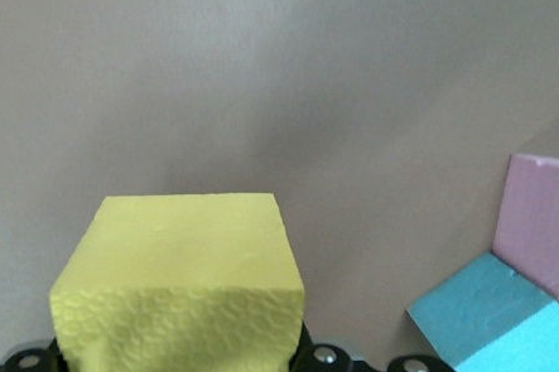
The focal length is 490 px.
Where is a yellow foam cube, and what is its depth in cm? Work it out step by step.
Pixel: (177, 298)
Edge pixels: (52, 312), (303, 312)
Size in the image = 303 - 52 = 251 px
True size ~ 5.9 cm
Depth = focal length * true size / size in the image = 490 * 5.9 / 251 = 11.5 cm
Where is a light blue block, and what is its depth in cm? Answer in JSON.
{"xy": [500, 331], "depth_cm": 23.2}
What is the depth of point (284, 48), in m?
0.27
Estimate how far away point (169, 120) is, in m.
0.27
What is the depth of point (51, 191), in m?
0.28
